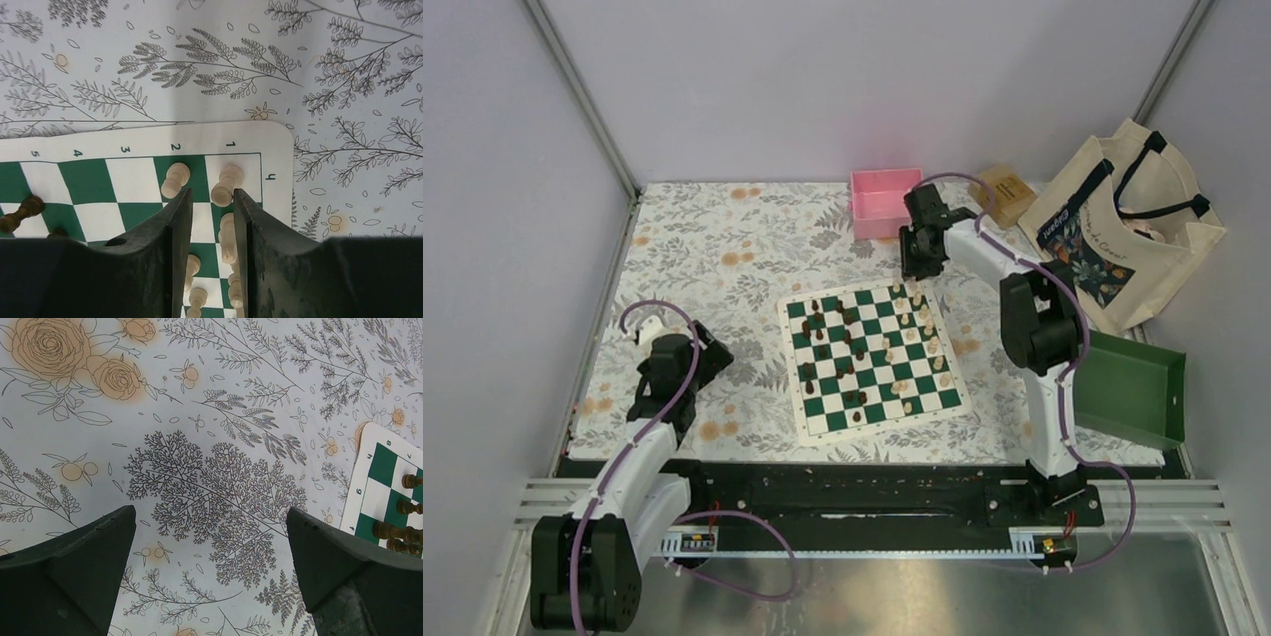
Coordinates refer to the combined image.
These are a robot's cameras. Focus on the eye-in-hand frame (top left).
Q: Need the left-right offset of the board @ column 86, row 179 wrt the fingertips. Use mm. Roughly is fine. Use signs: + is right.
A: -96
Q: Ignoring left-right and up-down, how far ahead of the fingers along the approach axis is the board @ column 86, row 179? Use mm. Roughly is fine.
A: 36
